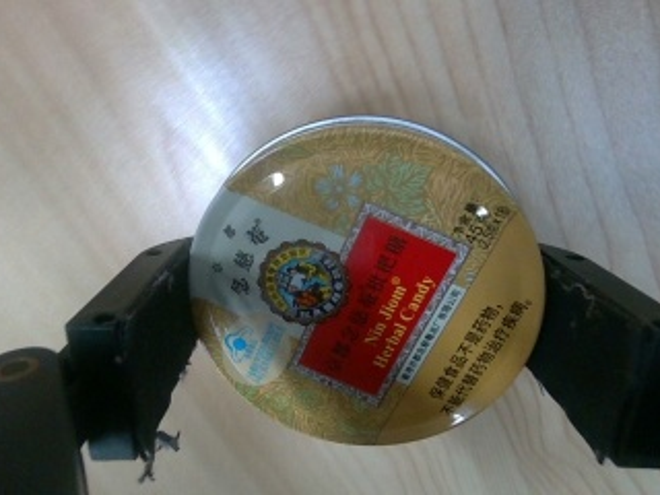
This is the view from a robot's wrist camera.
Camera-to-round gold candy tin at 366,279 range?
~8.2cm
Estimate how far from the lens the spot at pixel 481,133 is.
~11.0cm
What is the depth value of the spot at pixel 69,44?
~10.8cm
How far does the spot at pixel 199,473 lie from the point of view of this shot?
~16.6cm
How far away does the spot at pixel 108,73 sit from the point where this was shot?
~11.0cm
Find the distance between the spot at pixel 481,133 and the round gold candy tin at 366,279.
~5.3cm
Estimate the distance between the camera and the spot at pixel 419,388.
~8.9cm
